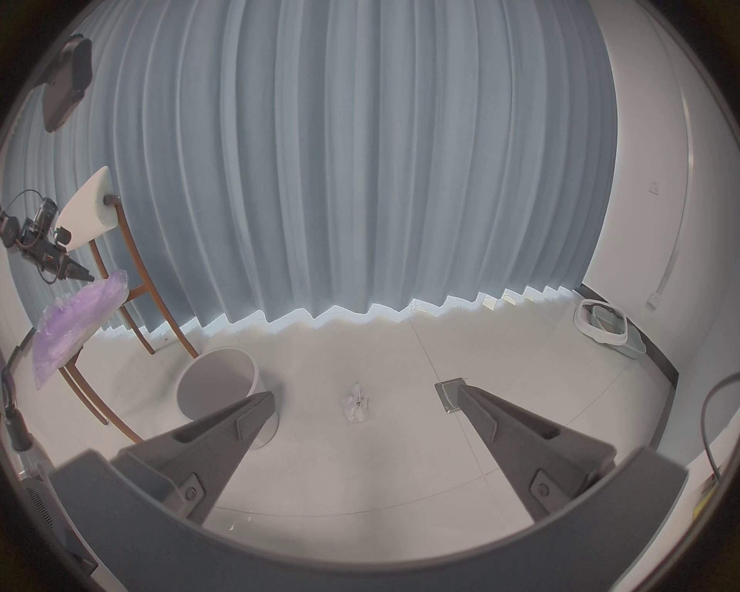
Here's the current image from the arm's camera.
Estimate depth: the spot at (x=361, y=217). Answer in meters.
0.695
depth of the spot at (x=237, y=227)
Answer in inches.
27.2
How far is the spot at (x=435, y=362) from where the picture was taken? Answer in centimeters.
72.8
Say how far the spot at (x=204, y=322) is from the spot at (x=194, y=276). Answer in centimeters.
23.6
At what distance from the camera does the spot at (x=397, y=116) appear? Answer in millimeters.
534
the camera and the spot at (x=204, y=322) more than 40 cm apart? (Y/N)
Y.
